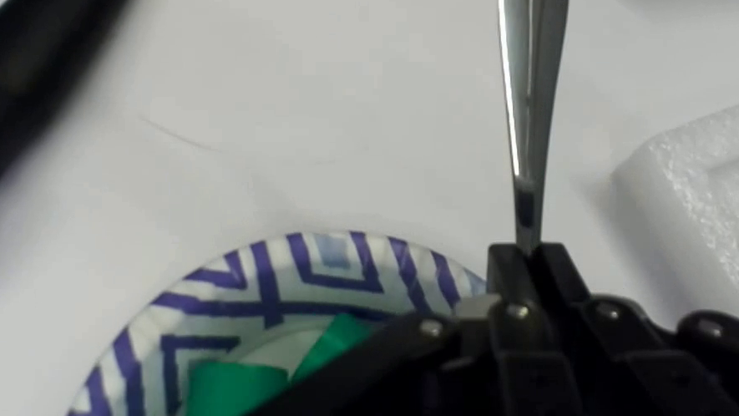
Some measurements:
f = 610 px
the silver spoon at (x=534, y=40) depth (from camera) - 7 inches
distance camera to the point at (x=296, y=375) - 8 inches
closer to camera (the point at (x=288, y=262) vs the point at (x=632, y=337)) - the point at (x=632, y=337)
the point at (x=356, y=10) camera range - 11 inches
